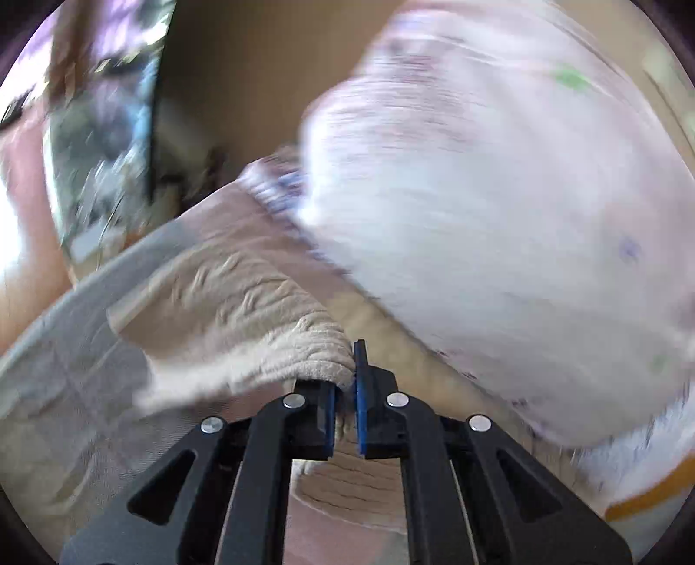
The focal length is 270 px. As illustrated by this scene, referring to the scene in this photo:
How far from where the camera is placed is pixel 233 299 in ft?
0.462

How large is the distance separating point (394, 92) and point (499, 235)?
0.124m

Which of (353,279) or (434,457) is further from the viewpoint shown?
(353,279)

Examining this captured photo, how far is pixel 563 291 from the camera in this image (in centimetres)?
13.0

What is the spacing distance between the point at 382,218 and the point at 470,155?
0.257 feet

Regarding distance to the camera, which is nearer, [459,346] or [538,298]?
[538,298]

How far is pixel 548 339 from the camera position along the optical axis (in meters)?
0.152

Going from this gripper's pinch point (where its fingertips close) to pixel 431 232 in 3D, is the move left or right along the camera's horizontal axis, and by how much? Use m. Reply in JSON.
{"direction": "right", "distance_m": 0.057}

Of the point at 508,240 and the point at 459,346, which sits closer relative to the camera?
the point at 508,240

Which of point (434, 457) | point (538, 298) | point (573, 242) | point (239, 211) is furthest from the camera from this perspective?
point (239, 211)

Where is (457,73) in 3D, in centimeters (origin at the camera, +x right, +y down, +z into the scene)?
(7.4, -14.2, 12.5)

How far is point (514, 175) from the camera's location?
0.128 m

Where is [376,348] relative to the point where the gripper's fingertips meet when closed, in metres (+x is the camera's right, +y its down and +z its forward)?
(0.027, 0.020, 0.096)

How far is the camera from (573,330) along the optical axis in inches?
5.36

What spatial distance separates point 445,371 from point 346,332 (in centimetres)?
11.1

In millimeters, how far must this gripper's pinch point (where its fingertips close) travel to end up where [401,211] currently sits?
105

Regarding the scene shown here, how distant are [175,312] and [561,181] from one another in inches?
9.54

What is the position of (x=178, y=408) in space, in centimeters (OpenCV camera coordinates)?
(-10.3, 7.6, 12.7)

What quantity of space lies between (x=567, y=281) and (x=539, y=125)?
3.93 inches

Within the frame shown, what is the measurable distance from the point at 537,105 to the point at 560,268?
10.4 cm

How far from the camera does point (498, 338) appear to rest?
0.179 metres

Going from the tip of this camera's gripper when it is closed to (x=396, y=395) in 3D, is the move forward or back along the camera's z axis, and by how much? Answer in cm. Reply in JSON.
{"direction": "back", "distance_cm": 5.1}

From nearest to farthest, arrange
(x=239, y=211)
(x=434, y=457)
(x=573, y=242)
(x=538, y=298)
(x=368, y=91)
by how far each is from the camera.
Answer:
(x=434, y=457), (x=573, y=242), (x=538, y=298), (x=368, y=91), (x=239, y=211)

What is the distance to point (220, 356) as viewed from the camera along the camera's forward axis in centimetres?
13.3

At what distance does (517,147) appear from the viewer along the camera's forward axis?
121 millimetres

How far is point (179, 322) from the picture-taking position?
0.439 ft

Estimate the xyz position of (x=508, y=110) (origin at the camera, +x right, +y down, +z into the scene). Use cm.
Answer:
(10.1, -10.9, 11.6)
